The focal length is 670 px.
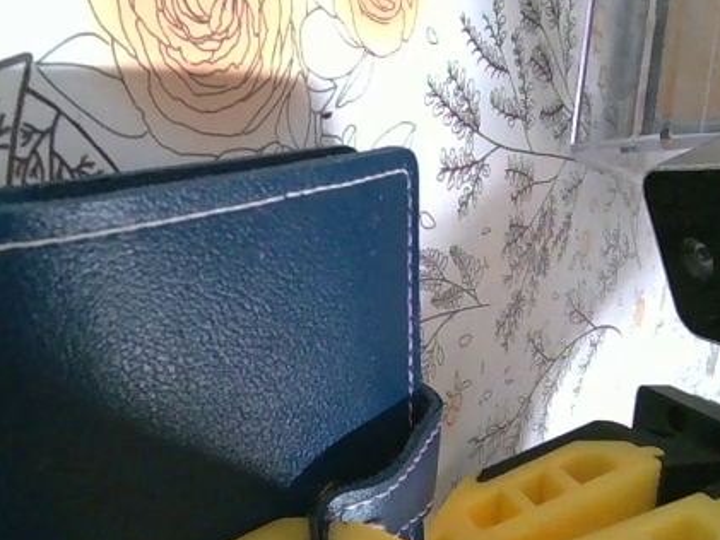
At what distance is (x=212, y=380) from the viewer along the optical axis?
75 millimetres

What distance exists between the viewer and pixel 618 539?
0.396 ft

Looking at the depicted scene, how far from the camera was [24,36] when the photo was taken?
7.1cm

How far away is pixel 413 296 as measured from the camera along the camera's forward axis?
0.348 ft

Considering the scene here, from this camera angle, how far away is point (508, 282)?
0.18m

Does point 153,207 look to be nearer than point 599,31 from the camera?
Yes

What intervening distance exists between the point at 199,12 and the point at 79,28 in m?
0.02

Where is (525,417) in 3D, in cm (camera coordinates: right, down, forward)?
(5.1, 4.6, 20.7)

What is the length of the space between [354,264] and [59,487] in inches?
1.88

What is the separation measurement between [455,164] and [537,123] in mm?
48

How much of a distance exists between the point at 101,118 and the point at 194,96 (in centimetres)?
1.5

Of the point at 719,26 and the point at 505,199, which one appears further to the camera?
the point at 719,26

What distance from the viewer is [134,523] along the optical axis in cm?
6.9

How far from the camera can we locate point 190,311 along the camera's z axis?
71 millimetres

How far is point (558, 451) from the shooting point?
155 mm

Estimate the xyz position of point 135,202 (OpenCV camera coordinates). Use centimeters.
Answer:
(-2.2, -0.7, 6.4)

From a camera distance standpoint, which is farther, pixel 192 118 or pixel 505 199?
pixel 505 199

